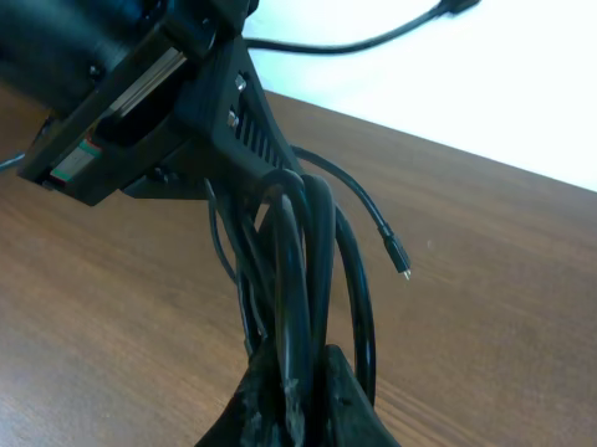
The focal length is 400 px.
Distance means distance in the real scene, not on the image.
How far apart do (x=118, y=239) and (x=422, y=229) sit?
41.2 centimetres

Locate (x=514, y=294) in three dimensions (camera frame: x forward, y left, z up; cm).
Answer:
(47.2, -25.7, -8.5)

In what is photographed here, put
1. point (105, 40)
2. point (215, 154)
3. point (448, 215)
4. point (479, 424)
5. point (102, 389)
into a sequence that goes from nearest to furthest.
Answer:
point (105, 40)
point (215, 154)
point (479, 424)
point (102, 389)
point (448, 215)

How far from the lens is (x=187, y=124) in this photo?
12.4 centimetres

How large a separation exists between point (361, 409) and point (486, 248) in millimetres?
509

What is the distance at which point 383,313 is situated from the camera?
468 mm

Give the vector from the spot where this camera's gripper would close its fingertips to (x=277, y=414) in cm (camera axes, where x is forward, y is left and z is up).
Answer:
(-3.0, 0.6, 0.4)

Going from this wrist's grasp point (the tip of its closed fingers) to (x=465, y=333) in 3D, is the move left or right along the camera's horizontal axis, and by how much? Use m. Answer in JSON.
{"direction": "right", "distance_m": 0.185}

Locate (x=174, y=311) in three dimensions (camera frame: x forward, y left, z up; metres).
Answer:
(0.484, 0.147, -0.104)

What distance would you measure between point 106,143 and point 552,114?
569 mm

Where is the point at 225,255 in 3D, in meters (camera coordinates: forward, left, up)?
(0.508, 0.090, -0.040)

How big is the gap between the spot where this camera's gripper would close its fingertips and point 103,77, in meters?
0.101

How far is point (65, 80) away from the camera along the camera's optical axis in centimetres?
12.1

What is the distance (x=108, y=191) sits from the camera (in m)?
0.153

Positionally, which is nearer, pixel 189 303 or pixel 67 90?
pixel 67 90

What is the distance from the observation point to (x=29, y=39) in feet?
0.370

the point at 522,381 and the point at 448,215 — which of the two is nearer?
the point at 522,381

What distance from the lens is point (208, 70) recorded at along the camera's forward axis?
0.132 meters

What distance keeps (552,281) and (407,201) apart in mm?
206

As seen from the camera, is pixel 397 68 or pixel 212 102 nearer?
pixel 212 102

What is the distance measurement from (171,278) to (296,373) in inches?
18.47

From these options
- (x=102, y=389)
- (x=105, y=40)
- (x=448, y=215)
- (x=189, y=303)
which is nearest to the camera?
(x=105, y=40)

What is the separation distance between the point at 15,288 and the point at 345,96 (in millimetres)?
549

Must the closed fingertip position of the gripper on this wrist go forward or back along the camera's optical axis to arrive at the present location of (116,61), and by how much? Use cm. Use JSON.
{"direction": "forward", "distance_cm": 2.5}

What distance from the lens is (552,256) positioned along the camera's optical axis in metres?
0.501

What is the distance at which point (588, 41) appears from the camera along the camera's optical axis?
1.458 ft

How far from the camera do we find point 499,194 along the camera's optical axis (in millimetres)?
571
